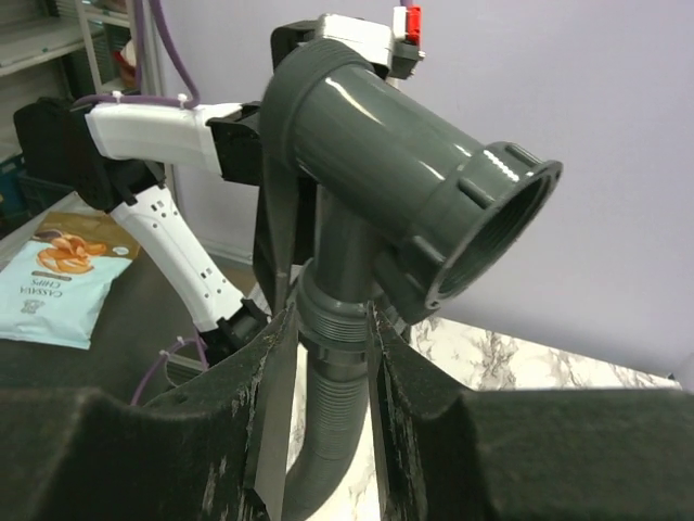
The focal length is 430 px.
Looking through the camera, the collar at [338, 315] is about twenty-two centimetres away.
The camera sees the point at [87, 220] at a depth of eighty-four centimetres.
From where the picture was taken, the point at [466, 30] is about fifty-six centimetres away.
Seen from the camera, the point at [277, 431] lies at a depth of ten centimetres.
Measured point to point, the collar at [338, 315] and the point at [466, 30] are fifty-one centimetres apart.
